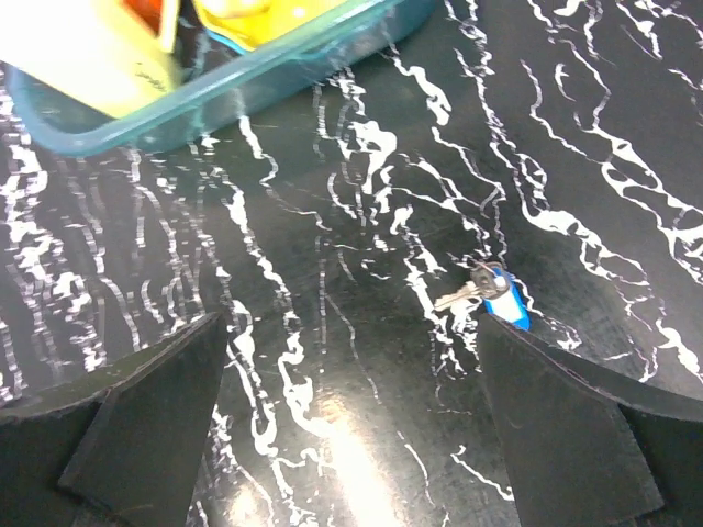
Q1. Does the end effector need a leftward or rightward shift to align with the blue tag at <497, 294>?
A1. right

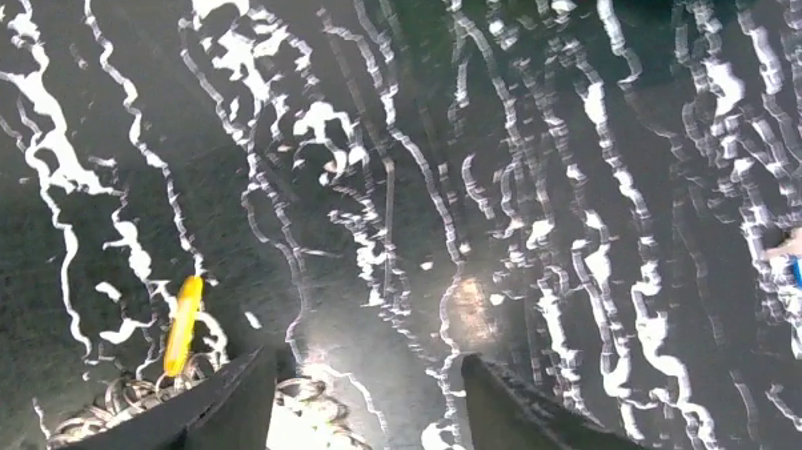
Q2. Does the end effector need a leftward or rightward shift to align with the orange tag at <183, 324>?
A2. left

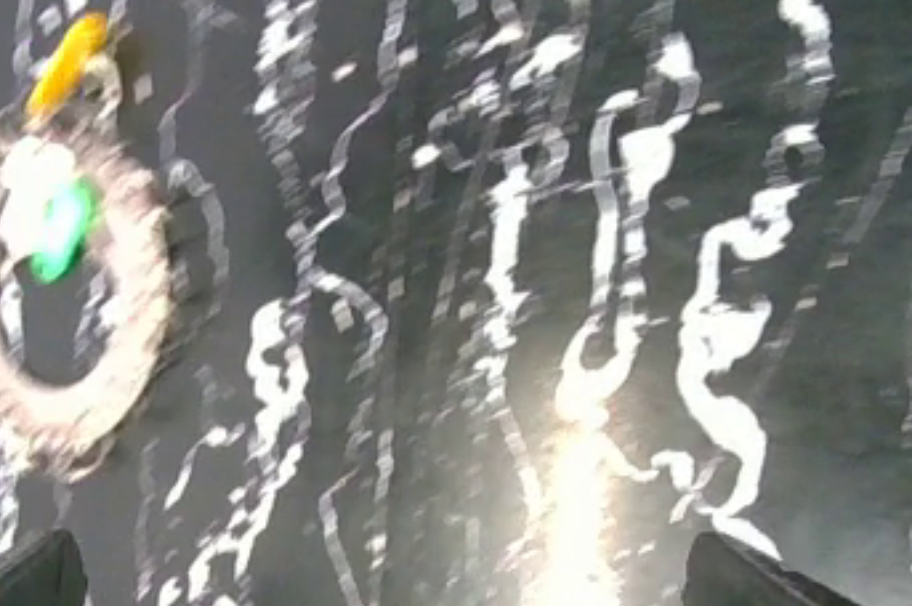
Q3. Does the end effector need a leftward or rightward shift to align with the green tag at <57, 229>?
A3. left

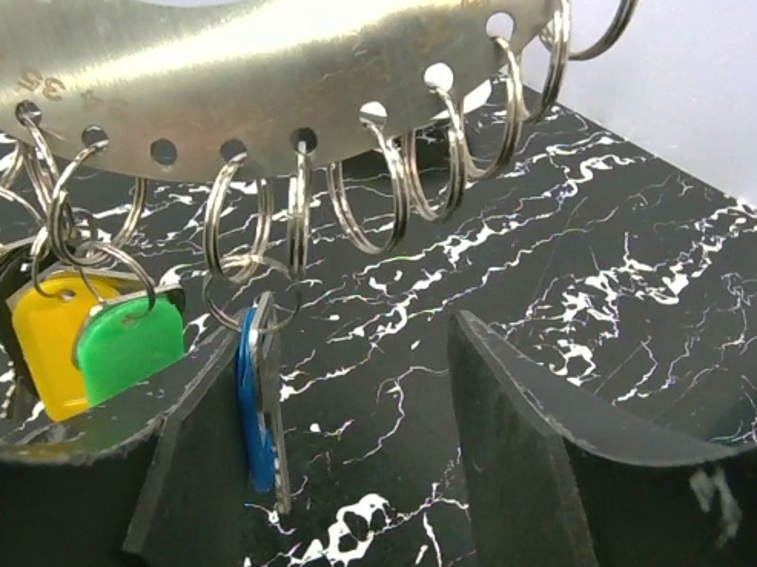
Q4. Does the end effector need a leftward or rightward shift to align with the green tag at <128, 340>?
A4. left

